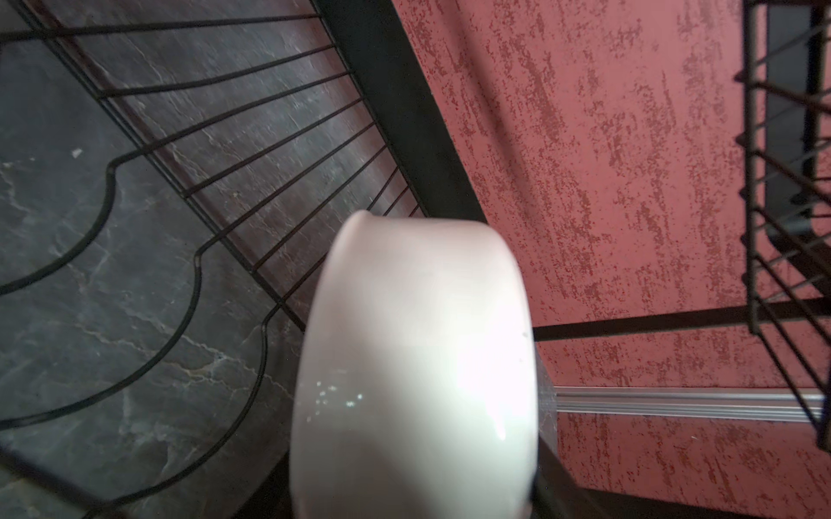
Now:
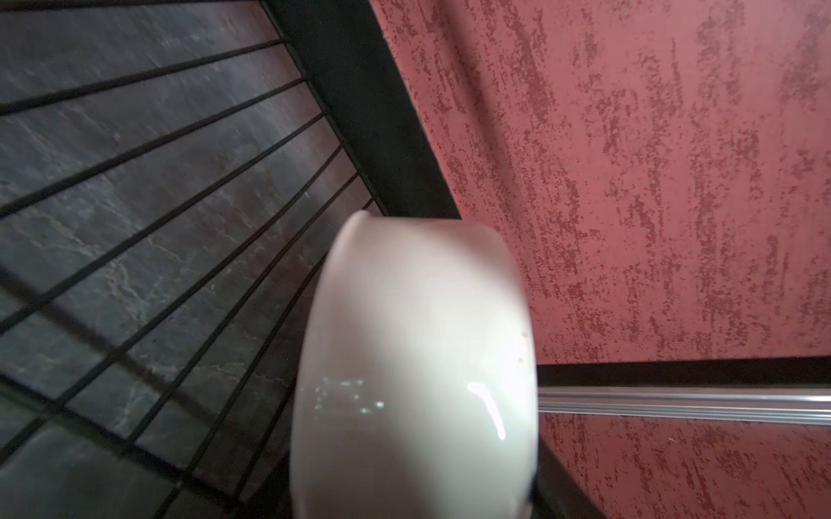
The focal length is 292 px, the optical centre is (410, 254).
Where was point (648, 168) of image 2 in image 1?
[650, 178]
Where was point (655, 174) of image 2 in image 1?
[657, 183]
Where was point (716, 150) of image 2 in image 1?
[710, 162]
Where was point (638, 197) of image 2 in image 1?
[643, 204]
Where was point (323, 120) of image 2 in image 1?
[385, 149]
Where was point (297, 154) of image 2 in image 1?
[367, 174]
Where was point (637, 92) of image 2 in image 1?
[635, 114]
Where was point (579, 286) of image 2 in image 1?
[595, 286]
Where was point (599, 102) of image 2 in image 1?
[603, 123]
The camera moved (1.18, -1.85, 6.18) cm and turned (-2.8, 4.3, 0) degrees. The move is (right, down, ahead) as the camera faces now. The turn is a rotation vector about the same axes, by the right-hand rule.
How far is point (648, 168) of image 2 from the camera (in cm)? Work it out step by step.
Match in image 1: (650, 178)
Lens distortion: small
Corrected for the turn = (650, 178) rotated by (2.8, -4.3, 0) degrees = (618, 167)
Disparity in x = 618 - 648 = -30 px
Pixels from centre = 618 - 410 = 208 px
Depth = (focal length * move right - pixels from centre * move ahead) / disparity = (292 * 1.18 - 208 * 6.18) / (-30) = (344.56 - 1285.44) / (-30) = -940.88 / (-30) = 31.4 cm
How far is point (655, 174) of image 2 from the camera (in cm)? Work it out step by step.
Match in image 1: (657, 183)
Lens distortion: small
Corrected for the turn = (657, 183) rotated by (2.8, -4.3, 0) degrees = (624, 172)
Disparity in x = 624 - 655 = -31 px
Pixels from centre = 624 - 410 = 214 px
Depth = (focal length * move right - pixels from centre * move ahead) / disparity = (292 * 1.18 - 214 * 6.18) / (-31) = (344.56 - 1322.52) / (-31) = -977.96 / (-31) = 31.5 cm
